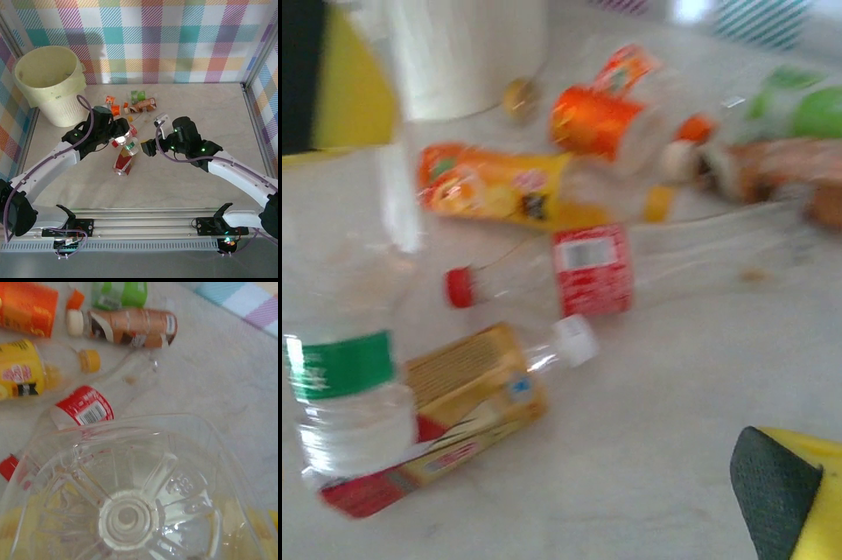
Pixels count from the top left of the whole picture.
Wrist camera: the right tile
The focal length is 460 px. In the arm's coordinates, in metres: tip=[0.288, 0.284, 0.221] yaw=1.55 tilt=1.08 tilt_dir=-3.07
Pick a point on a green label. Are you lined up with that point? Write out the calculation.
Green label: at (343, 366)
Where the gripper would land, going straight down: (566, 551)
Gap right in the image ~ -0.060 m
Gap up in the image ~ 0.040 m
Image right, in the arm's axes = (cos(yaw), sin(yaw)) = (cos(1.55), sin(1.55)) = (0.021, 1.000)
Image up, in the arm's axes = (-sin(yaw), cos(yaw)) = (-1.000, 0.021)
Move = gap right * image right + gap up * image up = -0.060 * (0.021, 1.000) + 0.040 * (-1.000, 0.021) = (-0.041, -0.059) m
Goal = tip + move = (0.288, 0.284) + (-0.041, -0.059) = (0.247, 0.225) m
Distance to move = sqrt((-0.041)**2 + (-0.059)**2) = 0.072 m
Lined up (within 0.02 m)? 0.072 >= 0.02, so no
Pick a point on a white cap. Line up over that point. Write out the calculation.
White cap: at (575, 340)
Where the gripper would land, going straight down: (566, 551)
Gap right in the image ~ 0.018 m
Gap up in the image ~ 0.110 m
Image right, in the arm's axes = (cos(yaw), sin(yaw)) = (cos(1.55), sin(1.55)) = (0.021, 1.000)
Image up, in the arm's axes = (-sin(yaw), cos(yaw)) = (-1.000, 0.021)
Move = gap right * image right + gap up * image up = 0.018 * (0.021, 1.000) + 0.110 * (-1.000, 0.021) = (-0.110, 0.020) m
Goal = tip + move = (0.288, 0.284) + (-0.110, 0.020) = (0.178, 0.304) m
Distance to move = sqrt((-0.110)**2 + 0.020**2) = 0.112 m
Lined up before moving (within 0.02 m)? 0.112 >= 0.02, so no
